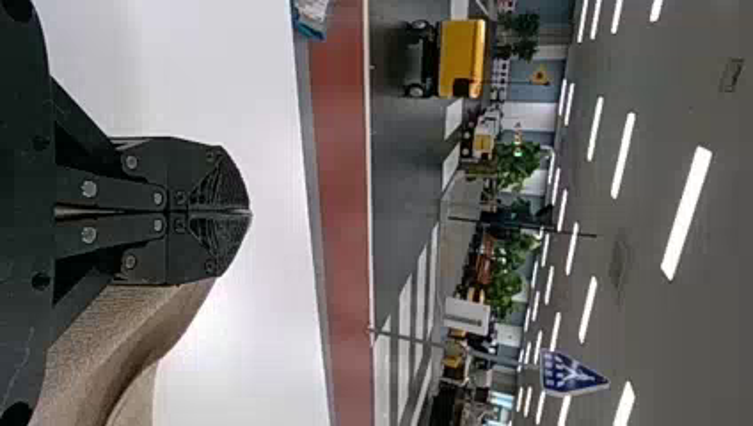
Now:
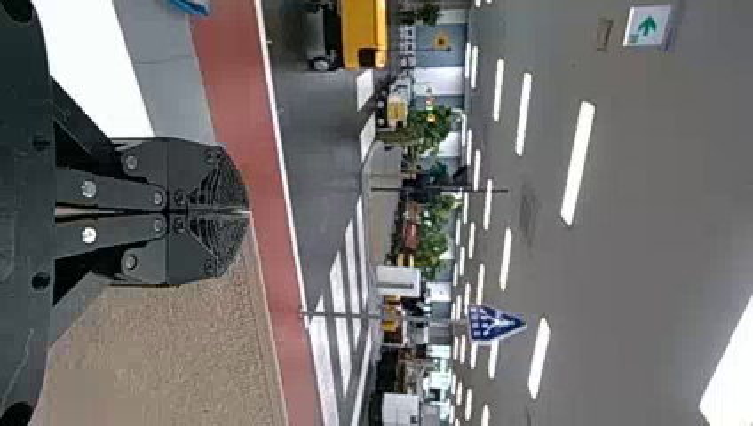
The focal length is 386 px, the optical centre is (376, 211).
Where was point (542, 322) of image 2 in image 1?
[627, 387]
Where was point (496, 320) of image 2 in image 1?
[573, 371]
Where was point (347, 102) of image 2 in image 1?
[435, 129]
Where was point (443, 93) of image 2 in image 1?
[532, 129]
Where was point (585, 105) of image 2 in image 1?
[700, 151]
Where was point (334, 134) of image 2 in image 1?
[419, 159]
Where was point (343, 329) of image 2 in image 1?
[406, 353]
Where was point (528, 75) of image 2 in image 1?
[632, 115]
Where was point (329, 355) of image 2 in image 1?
[389, 378]
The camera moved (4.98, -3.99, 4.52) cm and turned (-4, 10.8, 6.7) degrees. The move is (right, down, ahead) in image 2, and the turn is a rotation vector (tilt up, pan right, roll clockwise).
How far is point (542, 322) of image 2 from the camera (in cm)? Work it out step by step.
Match in image 1: (627, 387)
Lens distortion: small
Without the rotation = (627, 387) rotated by (4, -10.8, -6.7) degrees = (544, 318)
Parallax in y = 318 - 322 = -4 px, too small to triangulate
Estimated depth ~ 493.3 cm
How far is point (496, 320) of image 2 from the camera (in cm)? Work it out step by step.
Match in image 1: (573, 371)
Lens distortion: small
Without the rotation = (573, 371) rotated by (4, -10.8, -6.7) degrees = (499, 312)
Parallax in y = 312 - 320 = -8 px, too small to triangulate
Estimated depth ~ 332.2 cm
